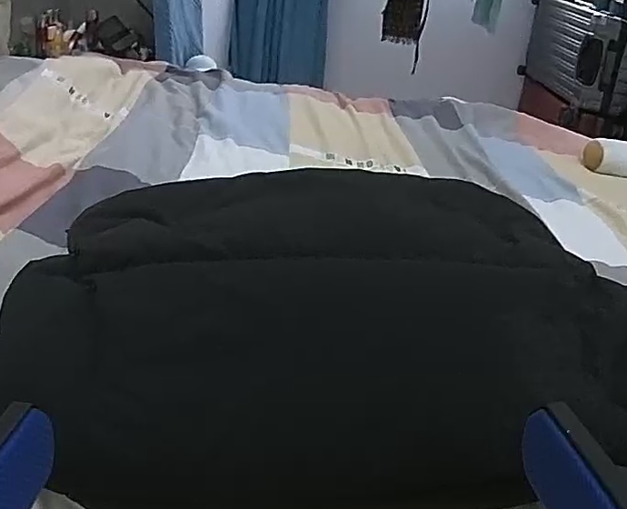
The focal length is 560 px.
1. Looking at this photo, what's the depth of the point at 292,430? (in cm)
32.1 centimetres
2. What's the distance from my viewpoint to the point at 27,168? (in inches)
28.4 inches
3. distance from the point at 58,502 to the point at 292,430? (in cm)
18.7 centimetres
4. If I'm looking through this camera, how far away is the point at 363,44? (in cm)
242.1 centimetres
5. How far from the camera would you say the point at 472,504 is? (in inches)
14.0 inches
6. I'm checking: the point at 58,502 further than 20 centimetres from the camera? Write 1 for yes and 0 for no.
1
